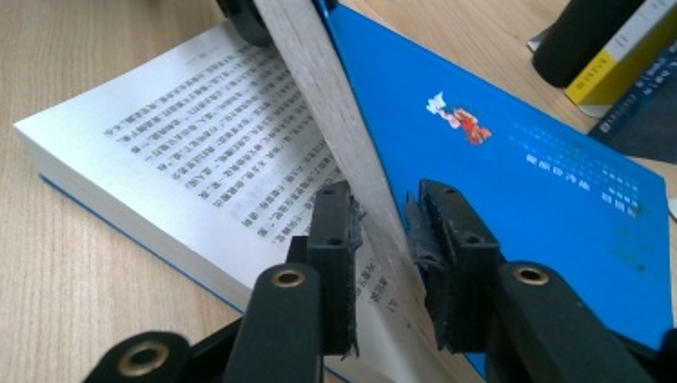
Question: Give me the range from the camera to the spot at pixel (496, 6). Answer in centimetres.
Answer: 34.3

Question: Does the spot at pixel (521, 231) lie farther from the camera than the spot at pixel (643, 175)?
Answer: No.

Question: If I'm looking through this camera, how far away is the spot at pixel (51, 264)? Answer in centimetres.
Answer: 14.2

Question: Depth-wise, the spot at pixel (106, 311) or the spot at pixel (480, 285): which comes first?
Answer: spot at pixel (480, 285)

